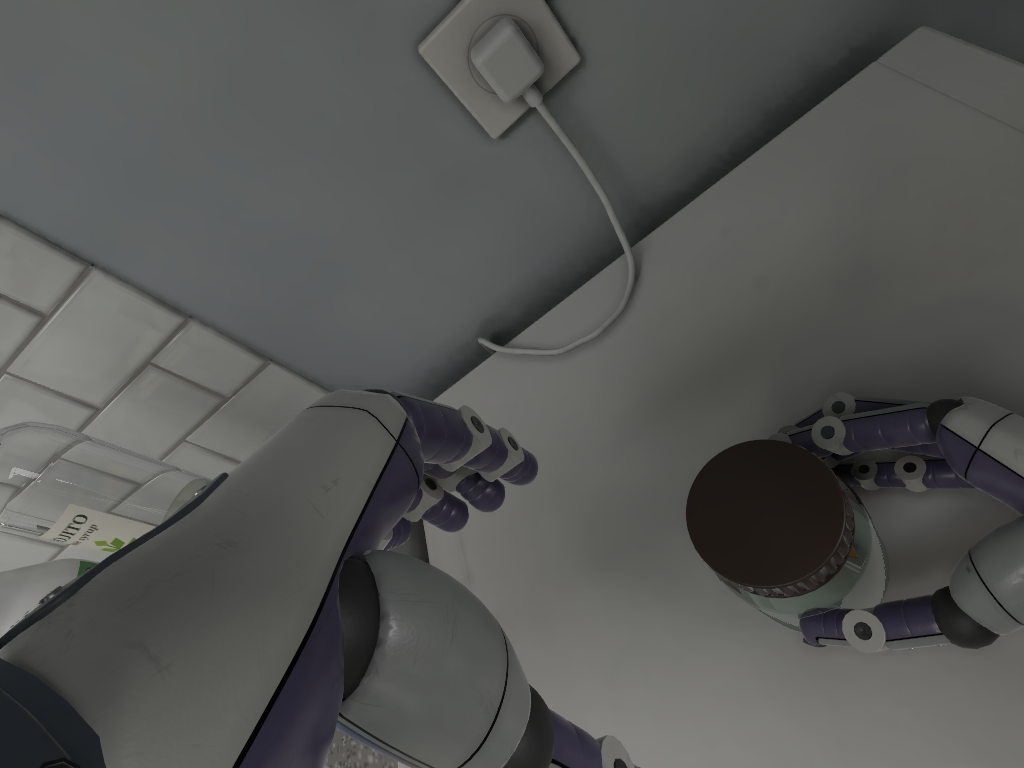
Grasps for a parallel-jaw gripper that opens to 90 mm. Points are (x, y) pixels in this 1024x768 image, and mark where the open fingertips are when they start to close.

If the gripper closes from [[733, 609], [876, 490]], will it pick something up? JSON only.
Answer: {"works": true}

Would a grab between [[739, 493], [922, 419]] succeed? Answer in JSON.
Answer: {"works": false, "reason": "finger_hits_object"}

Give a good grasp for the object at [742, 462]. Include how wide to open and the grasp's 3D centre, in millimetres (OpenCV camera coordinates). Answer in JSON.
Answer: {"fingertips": [[711, 592], [853, 462]], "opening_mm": 89, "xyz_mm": [126, 68, 269]}

